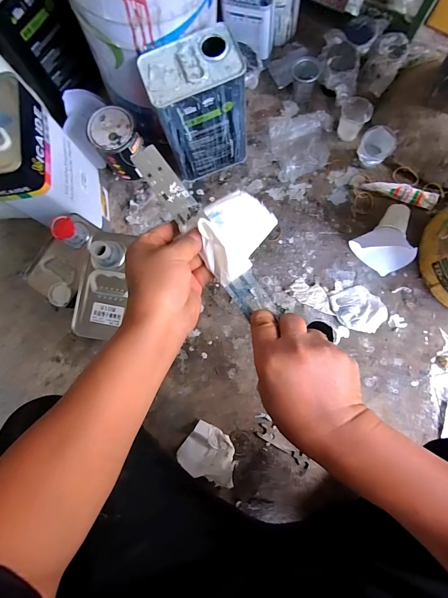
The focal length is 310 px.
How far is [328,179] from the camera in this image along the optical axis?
2.462 feet

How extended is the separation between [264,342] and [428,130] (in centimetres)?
70.4

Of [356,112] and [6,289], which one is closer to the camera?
[356,112]

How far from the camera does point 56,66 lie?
2.365 ft

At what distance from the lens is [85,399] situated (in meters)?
0.261

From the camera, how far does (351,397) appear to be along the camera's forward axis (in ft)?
0.869

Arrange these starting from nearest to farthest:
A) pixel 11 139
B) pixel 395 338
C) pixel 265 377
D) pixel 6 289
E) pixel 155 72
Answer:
pixel 265 377
pixel 11 139
pixel 155 72
pixel 395 338
pixel 6 289

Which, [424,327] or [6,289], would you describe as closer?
[424,327]

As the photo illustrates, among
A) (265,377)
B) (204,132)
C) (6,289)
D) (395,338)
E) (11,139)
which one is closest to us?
(265,377)

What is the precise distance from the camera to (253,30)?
0.719 meters

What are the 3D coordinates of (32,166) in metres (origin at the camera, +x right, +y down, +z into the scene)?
(-0.314, -0.217, 0.501)

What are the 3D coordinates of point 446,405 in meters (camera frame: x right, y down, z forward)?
(0.471, 0.226, 0.648)

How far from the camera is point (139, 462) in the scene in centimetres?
35.4

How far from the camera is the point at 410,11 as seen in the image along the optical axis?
713mm

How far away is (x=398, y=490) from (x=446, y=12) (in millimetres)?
1114

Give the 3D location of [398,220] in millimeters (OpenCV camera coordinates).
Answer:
(382, -172, 668)

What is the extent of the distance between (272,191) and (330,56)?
329 mm

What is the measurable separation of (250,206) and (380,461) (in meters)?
0.280

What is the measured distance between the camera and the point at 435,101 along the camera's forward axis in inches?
26.01

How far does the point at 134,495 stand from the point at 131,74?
27.88 inches

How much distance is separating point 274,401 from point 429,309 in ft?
1.943

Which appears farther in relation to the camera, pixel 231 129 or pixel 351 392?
pixel 231 129

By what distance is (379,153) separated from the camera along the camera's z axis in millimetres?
710
